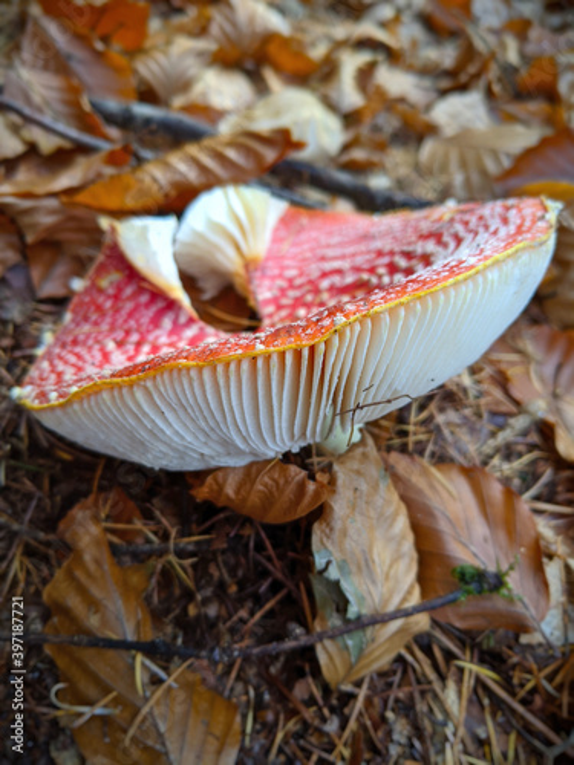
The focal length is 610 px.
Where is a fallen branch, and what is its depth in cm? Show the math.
Position in the image: (283, 169)
Opposite edges: (91, 101), (427, 205)
Size in the image = √((427 − 91)² + (205 − 101)²) = 352 px
True size ≈ 14.7 cm
Distance = focal length × true size / size in the image = 610 × 14.7 / 352 = 25.5 cm
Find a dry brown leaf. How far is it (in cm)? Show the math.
Position in the image: (365, 568)
Opposite edges: (358, 678), (365, 433)
Size in the image = √((365 − 358)² + (678 − 433)²) = 245 px
True size ≈ 6.3 cm
Distance = focal length × true size / size in the image = 610 × 6.3 / 245 = 15.7 cm
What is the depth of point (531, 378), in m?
0.212
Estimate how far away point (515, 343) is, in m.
0.223
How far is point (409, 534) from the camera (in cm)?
16.5
